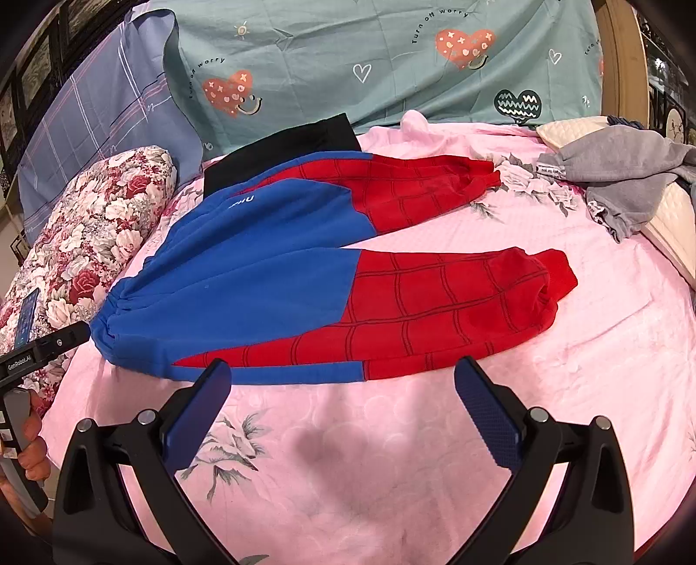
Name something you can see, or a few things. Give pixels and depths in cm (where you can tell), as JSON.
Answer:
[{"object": "red cuffs", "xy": [557, 278], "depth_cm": 20.4}, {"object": "grey garment", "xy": [622, 178]}]

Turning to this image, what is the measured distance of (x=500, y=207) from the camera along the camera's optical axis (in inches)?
13.08

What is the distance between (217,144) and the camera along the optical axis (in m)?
0.655

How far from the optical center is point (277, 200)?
1.071 feet

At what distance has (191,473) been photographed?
0.150 metres

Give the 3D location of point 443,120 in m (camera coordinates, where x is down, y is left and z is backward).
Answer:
(-0.397, -0.241, -0.533)

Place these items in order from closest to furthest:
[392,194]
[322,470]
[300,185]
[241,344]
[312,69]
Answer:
[322,470]
[241,344]
[300,185]
[392,194]
[312,69]

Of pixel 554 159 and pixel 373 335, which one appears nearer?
pixel 373 335

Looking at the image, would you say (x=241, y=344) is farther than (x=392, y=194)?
No

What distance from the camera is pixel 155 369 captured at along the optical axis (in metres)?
0.235

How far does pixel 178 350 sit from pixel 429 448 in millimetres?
260

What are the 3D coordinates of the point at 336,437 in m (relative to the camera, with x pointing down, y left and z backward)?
(0.113, 0.006, -0.172)

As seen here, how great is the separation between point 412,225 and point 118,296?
1.512 feet

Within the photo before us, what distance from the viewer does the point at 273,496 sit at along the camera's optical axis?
140 mm

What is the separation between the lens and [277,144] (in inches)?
15.96

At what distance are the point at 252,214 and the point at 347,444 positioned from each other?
0.285 m

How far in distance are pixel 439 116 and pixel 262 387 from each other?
2.191 ft

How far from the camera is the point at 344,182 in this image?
347mm
